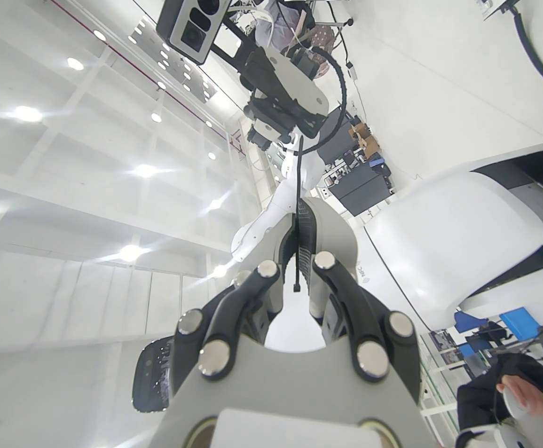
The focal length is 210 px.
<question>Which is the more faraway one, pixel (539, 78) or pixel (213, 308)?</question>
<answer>pixel (539, 78)</answer>
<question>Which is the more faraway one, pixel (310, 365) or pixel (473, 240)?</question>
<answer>pixel (473, 240)</answer>
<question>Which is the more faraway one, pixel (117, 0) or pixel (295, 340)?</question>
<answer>pixel (117, 0)</answer>
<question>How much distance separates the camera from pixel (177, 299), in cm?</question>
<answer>472</answer>
